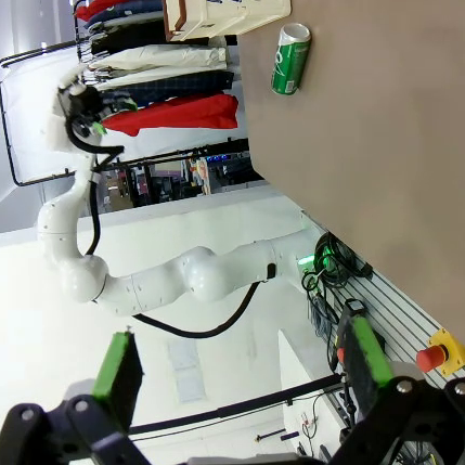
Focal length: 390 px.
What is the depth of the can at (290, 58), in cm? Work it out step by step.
Real span: about 5.5 cm
Endpoints: (275, 56), (306, 62)
Span in pixels = sqrt((306 - 275)^2 + (62 - 56)^2) = 32 px
Distance = focal length * real span / span in pixels = 390 * 5.5 / 32 = 67.0 cm
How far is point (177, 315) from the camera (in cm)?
228.2
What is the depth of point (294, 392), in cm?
76.4
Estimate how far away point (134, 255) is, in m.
2.094
